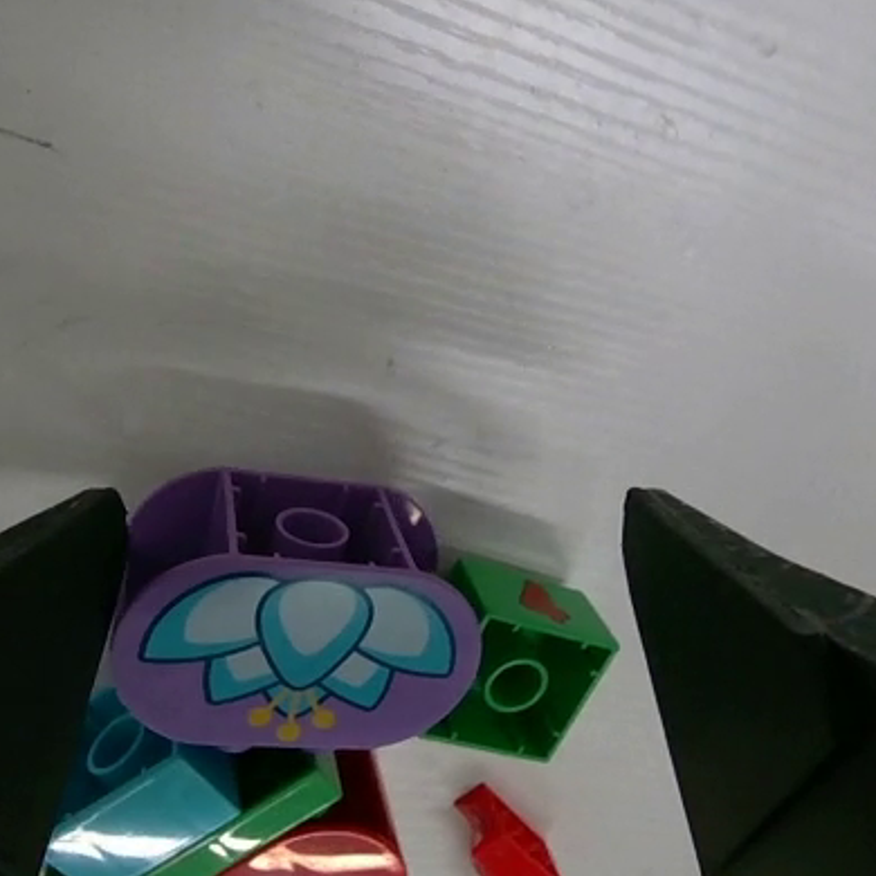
- From the camera's view, which of the two is not the leftmost: the green brick seen at (546, 641) or the purple lego seen at (288, 618)?
= the green brick
- Scanning the photo from the right edge inward, does the purple lego seen at (288, 618) show up later than the green brick seen at (546, 641)?
= yes
